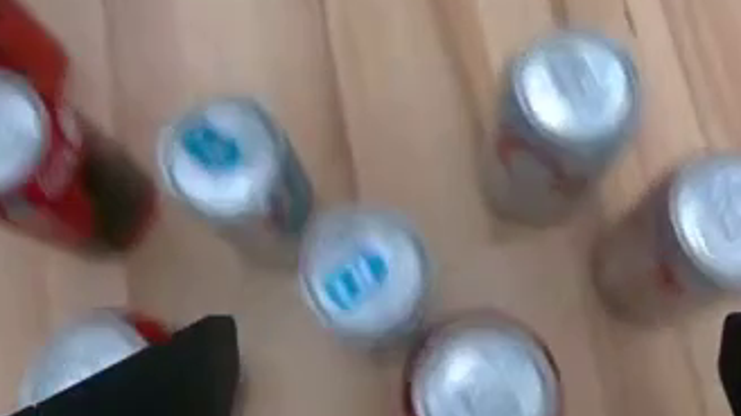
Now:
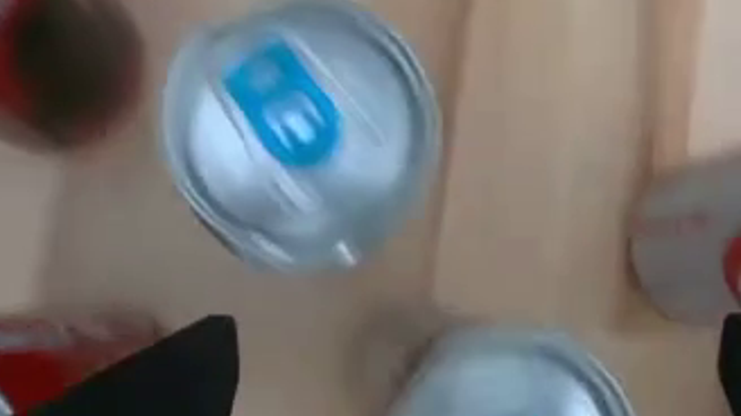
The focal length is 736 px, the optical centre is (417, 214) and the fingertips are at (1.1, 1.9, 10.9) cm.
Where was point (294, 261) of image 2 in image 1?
[239, 210]
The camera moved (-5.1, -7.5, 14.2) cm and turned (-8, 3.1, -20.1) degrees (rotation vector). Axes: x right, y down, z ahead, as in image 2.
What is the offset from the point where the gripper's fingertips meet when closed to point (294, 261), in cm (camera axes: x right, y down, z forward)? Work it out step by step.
In image 1: (239, 210)
Lens distortion: small
Corrected for the turn = (239, 210) rotated by (8, -3.1, 20.1) degrees = (225, 37)
Disparity in y = 37 - 261 = -224 px
Pixels from centre = 37 - 214 = -177 px
Depth = (focal length × move down - pixels from centre × move ahead) / disparity = (736 × (-7.5) - (-177) × 14.2) / (-224) = (-5520 - (-2513.4)) / (-224) = -3006.6 / (-224) = 13.4 cm
Right of the camera = (x - centre x) × depth / focal length = (294 - 417) × 13.4 / 736 = -2.2 cm
Down from the camera = (y - centre y) × depth / focal length = (261 - 214) × 13.4 / 736 = 0.9 cm
From the fingertips = (right, down, depth) - fingertips = (-2.2, 0.9, 13.4) - (1.1, 1.9, 10.9) = (-3.3, -1.0, 2.5) cm
Between the fingers? no
